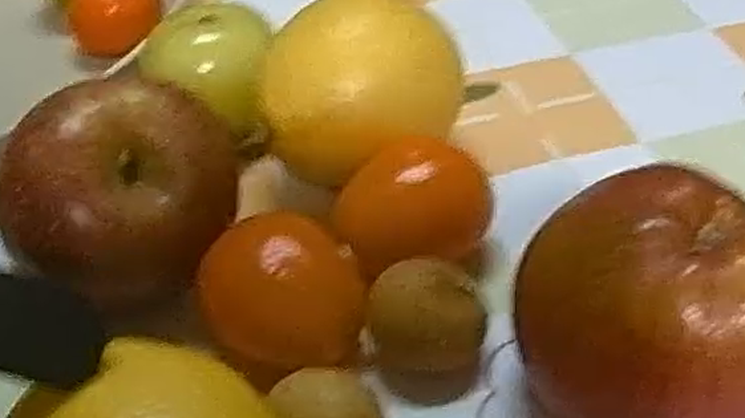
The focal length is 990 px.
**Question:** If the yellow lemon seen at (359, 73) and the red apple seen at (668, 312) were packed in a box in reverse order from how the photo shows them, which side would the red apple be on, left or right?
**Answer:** left

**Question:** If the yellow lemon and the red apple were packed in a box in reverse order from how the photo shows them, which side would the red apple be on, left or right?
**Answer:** left

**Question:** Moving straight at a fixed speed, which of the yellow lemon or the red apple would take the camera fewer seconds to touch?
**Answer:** the red apple

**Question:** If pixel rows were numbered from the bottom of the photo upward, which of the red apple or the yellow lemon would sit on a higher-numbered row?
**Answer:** the yellow lemon

